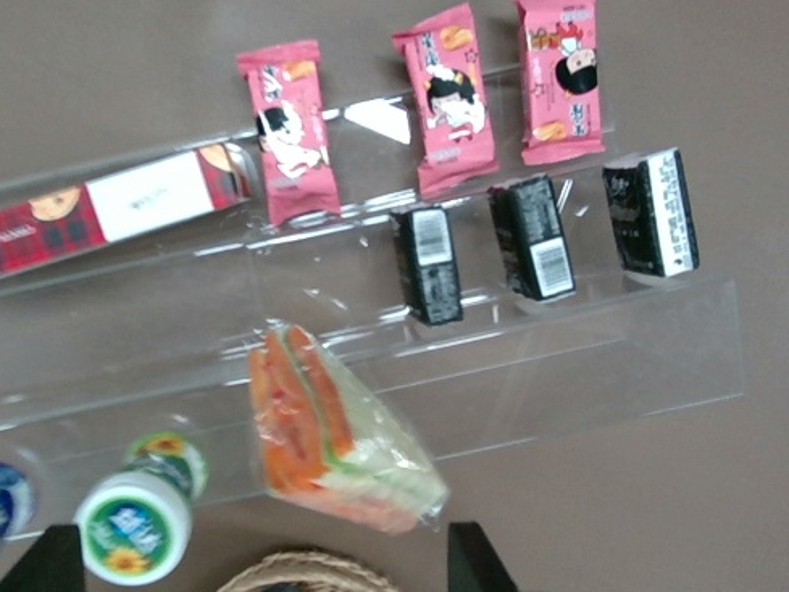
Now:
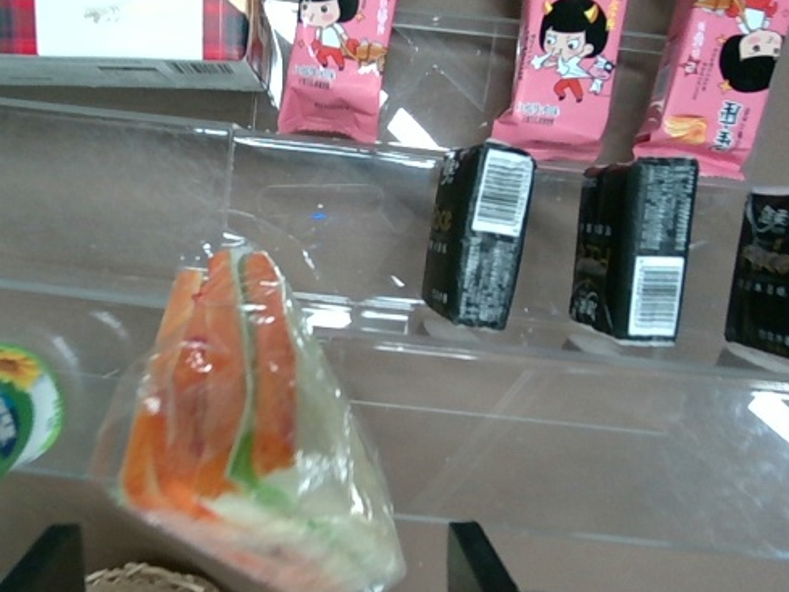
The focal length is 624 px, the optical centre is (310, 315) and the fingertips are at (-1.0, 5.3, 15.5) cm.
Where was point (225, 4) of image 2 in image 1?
[216, 170]
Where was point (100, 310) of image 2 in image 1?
[204, 392]
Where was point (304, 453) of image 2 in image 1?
[358, 441]
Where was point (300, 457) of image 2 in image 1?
[357, 443]
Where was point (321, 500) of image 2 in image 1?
[377, 462]
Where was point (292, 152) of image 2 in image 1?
[289, 243]
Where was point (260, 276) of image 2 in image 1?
[301, 344]
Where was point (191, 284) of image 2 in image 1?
[258, 359]
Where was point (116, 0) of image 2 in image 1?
[147, 191]
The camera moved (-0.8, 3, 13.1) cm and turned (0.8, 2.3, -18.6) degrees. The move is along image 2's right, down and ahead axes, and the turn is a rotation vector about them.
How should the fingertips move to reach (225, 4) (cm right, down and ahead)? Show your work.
In image 1: (216, 170)
Lens distortion: small
Corrected for the turn = (216, 170) rotated by (-0.8, -2.3, 18.6) degrees = (241, 152)
Shift in y = 152 - 4 = 148 px
Pixels from centre = 152 - 315 = -163 px
Depth = (focal length * move down - pixels from centre * move ahead) / shift = (624 * 3 - (-163) * 13.1) / 148 = (1872 - (-2135.3)) / 148 = 4007.3 / 148 = 27.1 cm
Right of the camera ≈ -3.7 cm
Down from the camera ≈ -13.7 cm
From the fingertips = (right, down, depth) - fingertips = (-3.7, -13.7, 27.1) - (-1.0, 5.3, 15.5) = (-2.7, -19.0, 11.6) cm
Between the fingers? no
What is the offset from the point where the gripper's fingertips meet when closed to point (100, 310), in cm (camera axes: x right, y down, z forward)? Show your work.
In image 1: (204, 392)
Lens distortion: small
Corrected for the turn = (204, 392) rotated by (-0.8, -2.3, 18.6) degrees = (158, 359)
Shift in x = 158 - 100 = 58 px
Pixels from centre = 158 - 310 = -152 px
Depth = (focal length * move right - pixels from centre * move ahead) / shift = (624 * (-0.8) - (-152) * 13.1) / 58 = (-499.2 - (-1991.2)) / 58 = 1492 / 58 = 25.7 cm
Right of the camera = (x - centre x) * depth / focal length = (100 - 310) * 25.7 / 624 = -8.6 cm
Down from the camera = (y - centre y) * depth / focal length = (310 - 315) * 25.7 / 624 = -0.2 cm
From the fingertips = (right, down, depth) - fingertips = (-8.6, -0.2, 25.7) - (-1.0, 5.3, 15.5) = (-7.6, -5.5, 10.2) cm
Between the fingers? no
